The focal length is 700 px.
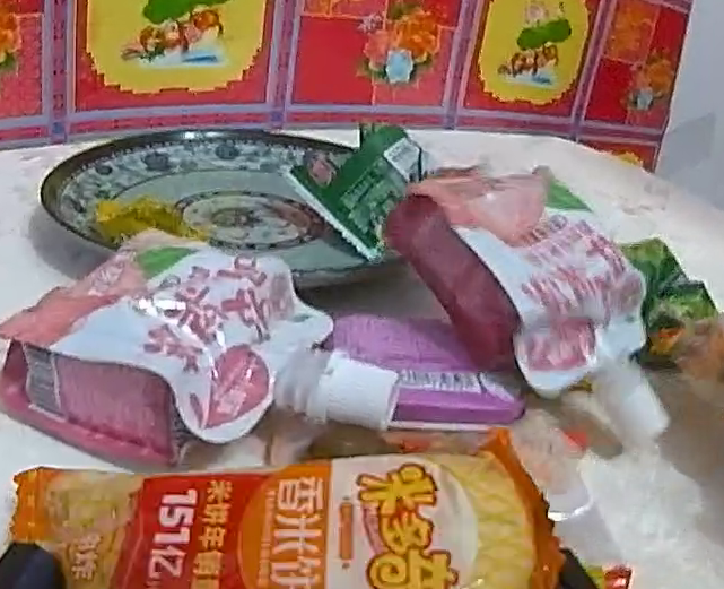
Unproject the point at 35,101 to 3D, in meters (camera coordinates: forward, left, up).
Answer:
(0.375, 0.194, 0.122)

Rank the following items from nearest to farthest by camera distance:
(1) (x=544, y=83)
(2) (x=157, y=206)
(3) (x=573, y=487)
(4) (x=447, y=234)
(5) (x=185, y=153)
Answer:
(3) (x=573, y=487) < (4) (x=447, y=234) < (2) (x=157, y=206) < (5) (x=185, y=153) < (1) (x=544, y=83)

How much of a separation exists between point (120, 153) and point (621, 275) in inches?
9.53

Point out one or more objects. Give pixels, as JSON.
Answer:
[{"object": "round patterned ceramic plate", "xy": [136, 190]}]

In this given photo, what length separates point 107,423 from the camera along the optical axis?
0.514ft

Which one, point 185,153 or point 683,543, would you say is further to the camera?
point 185,153

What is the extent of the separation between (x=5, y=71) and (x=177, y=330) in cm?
29.4

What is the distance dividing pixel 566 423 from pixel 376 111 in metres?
0.344

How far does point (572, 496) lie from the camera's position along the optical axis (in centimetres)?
14.7

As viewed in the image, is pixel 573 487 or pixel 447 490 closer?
pixel 447 490

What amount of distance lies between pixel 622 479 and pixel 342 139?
312mm

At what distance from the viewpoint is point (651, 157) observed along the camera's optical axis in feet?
2.246

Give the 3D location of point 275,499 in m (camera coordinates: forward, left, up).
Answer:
(0.106, 0.014, -0.032)

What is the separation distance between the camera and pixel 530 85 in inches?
21.98

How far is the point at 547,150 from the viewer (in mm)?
488

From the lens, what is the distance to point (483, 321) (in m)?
0.189

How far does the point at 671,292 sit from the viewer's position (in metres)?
0.241

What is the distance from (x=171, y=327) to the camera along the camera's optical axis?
16.0 cm
